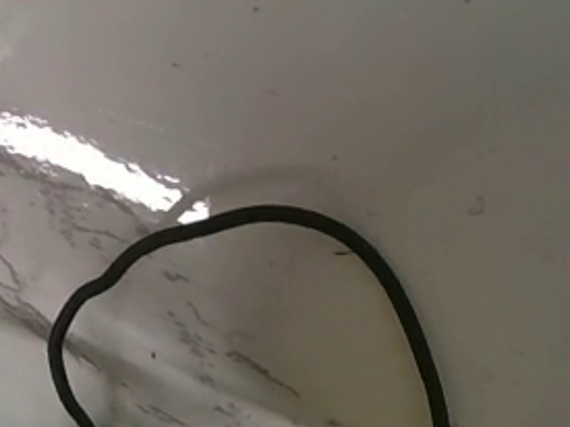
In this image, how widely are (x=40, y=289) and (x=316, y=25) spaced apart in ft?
0.175

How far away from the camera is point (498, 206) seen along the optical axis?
8.7cm

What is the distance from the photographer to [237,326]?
0.102 meters

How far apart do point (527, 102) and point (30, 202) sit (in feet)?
0.200

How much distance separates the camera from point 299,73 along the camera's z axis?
8.7 cm

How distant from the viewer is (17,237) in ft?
0.352

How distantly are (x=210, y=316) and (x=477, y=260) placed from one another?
0.033 meters

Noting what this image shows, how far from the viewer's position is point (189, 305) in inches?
4.06

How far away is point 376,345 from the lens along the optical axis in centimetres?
9.8

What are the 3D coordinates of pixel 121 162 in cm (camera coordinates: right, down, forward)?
(-2.0, -0.6, 9.8)

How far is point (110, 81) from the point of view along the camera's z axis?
3.70 inches

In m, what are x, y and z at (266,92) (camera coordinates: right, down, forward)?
(-0.002, -0.013, 0.089)

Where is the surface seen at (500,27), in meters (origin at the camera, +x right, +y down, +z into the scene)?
(0.020, -0.018, 0.080)

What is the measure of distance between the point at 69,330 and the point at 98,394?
0.034ft

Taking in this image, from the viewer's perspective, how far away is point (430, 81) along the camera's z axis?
0.276ft

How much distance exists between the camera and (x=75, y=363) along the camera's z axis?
0.113 metres

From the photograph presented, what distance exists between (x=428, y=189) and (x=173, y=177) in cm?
2.9
